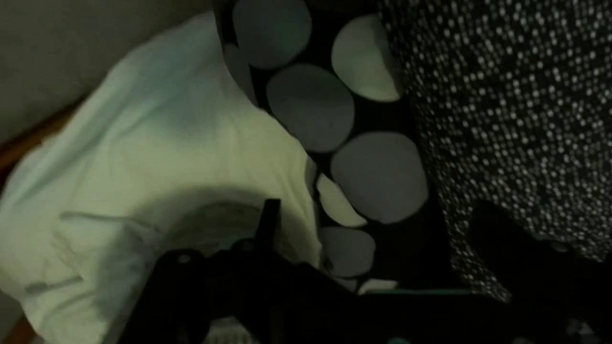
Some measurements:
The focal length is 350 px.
* **pixel (281,327) depth from viewpoint:** 0.10 meters
